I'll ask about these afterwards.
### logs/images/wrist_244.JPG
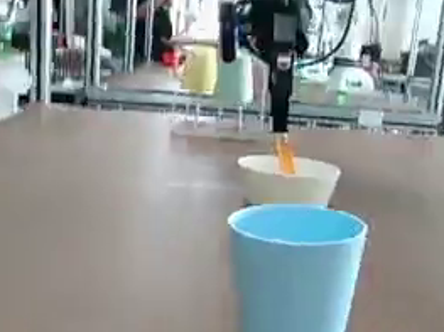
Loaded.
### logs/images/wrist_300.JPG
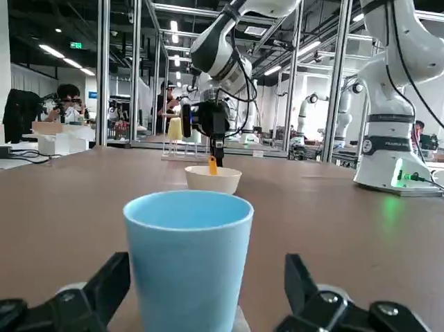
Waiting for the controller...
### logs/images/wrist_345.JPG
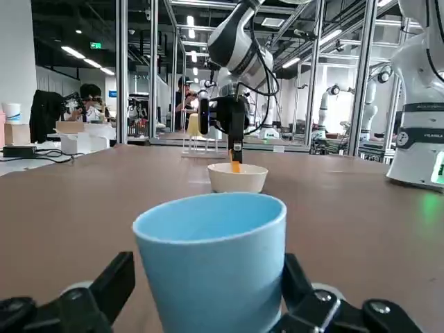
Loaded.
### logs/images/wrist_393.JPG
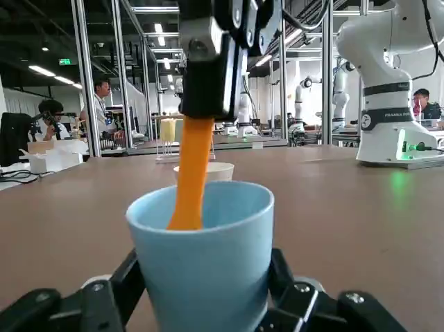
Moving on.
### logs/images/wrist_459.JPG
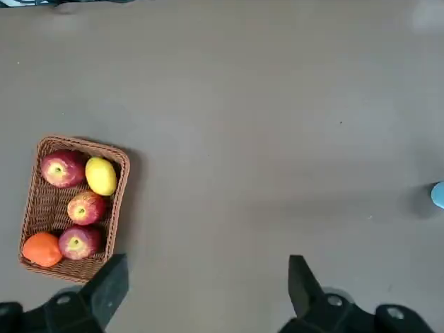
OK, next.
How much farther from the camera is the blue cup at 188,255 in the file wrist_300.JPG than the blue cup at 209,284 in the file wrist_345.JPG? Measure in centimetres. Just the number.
2.0

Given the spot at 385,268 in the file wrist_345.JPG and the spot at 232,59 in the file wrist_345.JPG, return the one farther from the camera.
spot at 232,59 in the file wrist_345.JPG

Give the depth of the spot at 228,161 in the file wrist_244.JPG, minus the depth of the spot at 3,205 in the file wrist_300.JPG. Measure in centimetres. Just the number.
63.0

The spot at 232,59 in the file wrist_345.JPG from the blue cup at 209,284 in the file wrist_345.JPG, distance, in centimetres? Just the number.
59.5

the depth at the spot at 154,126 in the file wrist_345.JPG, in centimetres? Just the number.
199.5

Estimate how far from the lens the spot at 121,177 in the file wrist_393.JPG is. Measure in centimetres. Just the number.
71.9

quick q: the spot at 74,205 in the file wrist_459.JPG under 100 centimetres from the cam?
yes

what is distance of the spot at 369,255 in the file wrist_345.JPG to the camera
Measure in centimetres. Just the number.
29.2

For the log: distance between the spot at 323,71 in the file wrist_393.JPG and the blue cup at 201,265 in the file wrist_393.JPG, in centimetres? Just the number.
147.7

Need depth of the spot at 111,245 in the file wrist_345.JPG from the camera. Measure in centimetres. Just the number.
28.4

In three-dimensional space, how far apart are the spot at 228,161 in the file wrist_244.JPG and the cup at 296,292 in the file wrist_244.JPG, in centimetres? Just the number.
68.7

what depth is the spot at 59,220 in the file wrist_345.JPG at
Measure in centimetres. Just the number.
34.2

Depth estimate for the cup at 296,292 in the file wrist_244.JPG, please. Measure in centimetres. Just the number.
33.6

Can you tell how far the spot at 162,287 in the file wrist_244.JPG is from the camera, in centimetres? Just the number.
48.3

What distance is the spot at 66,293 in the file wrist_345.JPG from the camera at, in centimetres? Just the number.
9.9

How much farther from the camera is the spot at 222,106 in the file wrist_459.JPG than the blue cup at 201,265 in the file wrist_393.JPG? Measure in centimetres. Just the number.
50.9

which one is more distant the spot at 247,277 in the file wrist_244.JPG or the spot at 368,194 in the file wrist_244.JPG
spot at 368,194 in the file wrist_244.JPG

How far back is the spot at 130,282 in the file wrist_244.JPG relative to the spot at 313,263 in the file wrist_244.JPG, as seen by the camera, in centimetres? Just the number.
15.9

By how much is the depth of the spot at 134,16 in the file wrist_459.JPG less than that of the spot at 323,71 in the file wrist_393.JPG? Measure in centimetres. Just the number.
76.9

